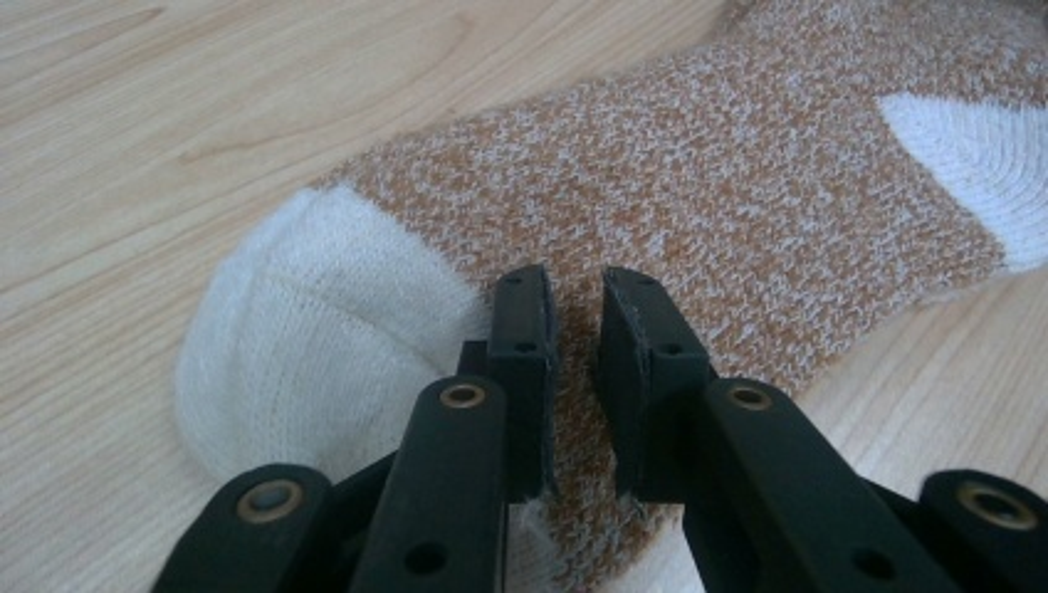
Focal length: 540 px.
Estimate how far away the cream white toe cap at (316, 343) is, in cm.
10.1
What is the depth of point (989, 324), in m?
0.143
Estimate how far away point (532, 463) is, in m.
0.078
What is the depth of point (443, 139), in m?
0.132
